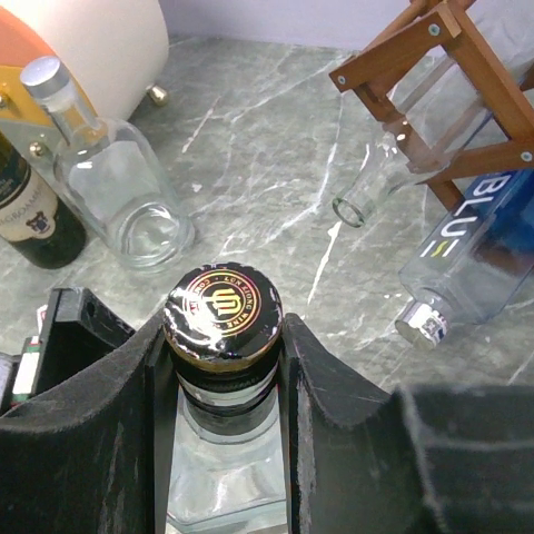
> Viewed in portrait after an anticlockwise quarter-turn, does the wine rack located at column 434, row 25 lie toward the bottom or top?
top
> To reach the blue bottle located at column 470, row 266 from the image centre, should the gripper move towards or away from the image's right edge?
towards
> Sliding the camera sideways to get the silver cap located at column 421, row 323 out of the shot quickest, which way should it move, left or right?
left
